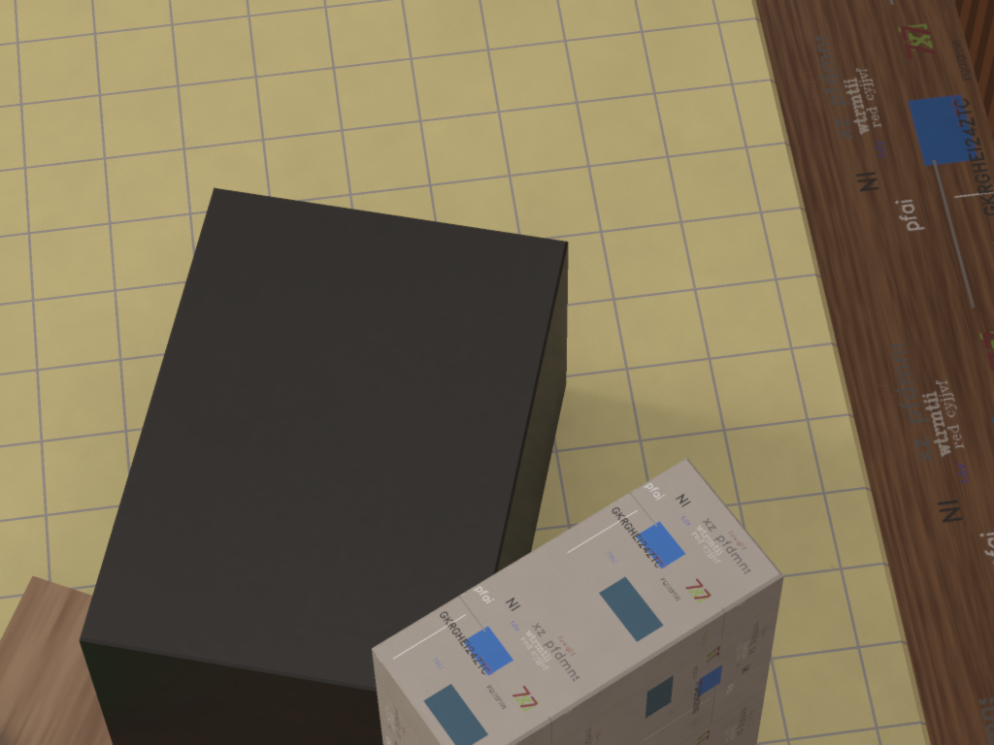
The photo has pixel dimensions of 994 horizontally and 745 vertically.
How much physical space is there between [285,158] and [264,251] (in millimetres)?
132

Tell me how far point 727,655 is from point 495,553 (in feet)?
0.379

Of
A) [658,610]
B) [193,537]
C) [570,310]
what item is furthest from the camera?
[570,310]

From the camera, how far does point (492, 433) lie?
2.698 feet

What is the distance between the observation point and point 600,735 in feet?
2.275

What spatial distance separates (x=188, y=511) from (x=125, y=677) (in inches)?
2.00

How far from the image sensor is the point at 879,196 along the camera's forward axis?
1.961 metres

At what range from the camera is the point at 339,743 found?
818 millimetres

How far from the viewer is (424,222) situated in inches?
33.92

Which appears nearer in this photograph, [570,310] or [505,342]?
[505,342]

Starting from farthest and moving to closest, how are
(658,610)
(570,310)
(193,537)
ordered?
1. (570,310)
2. (193,537)
3. (658,610)

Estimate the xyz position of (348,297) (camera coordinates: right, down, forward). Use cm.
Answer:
(-4.5, -2.3, 84.8)

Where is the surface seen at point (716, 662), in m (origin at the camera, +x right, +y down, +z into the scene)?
(0.055, 0.073, 0.703)

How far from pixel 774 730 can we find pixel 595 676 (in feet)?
0.687

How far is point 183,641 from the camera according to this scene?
31.05 inches

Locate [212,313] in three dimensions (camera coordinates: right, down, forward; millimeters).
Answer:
(-86, -18, 845)

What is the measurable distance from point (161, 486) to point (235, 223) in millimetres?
94

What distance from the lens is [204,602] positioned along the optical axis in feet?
2.608

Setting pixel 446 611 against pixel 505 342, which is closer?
pixel 446 611

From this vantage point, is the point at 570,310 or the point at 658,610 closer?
the point at 658,610

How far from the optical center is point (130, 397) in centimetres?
93.3

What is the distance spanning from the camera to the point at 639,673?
2.220 ft

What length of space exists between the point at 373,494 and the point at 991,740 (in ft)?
3.327
